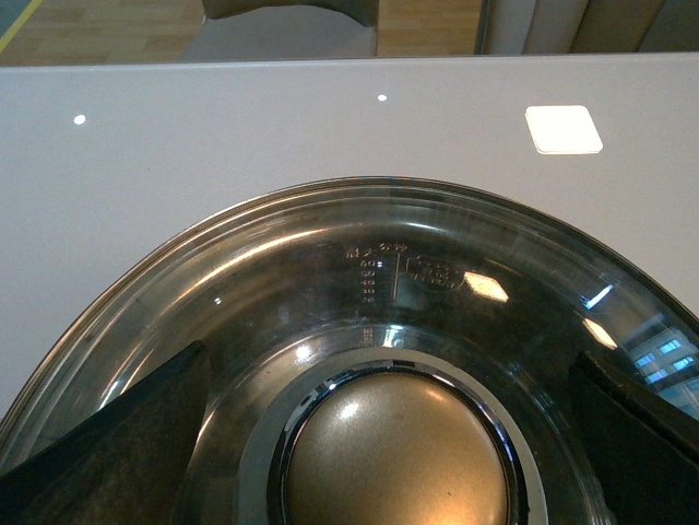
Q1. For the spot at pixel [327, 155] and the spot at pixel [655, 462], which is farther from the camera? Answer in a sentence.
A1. Between the spot at pixel [327, 155] and the spot at pixel [655, 462], the object deeper in the scene is the spot at pixel [327, 155].

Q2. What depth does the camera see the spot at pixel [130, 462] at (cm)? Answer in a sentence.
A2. From the viewpoint of this photo, the spot at pixel [130, 462] is 7 cm away.

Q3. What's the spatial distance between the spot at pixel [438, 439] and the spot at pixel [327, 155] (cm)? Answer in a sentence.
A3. Taking depth into account, the spot at pixel [438, 439] and the spot at pixel [327, 155] are 36 cm apart.

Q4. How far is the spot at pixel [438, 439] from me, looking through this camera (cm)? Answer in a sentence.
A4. The spot at pixel [438, 439] sits 9 cm from the camera.

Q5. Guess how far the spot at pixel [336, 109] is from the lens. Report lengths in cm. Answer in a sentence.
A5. The range from the camera to the spot at pixel [336, 109] is 45 cm.

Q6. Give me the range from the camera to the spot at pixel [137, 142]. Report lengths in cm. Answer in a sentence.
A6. The depth of the spot at pixel [137, 142] is 43 cm.

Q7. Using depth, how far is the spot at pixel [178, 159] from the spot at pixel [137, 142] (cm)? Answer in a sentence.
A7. A straight line from the spot at pixel [178, 159] to the spot at pixel [137, 142] would be 5 cm long.

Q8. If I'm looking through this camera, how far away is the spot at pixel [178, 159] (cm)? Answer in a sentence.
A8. The camera's distance to the spot at pixel [178, 159] comes out to 42 cm.

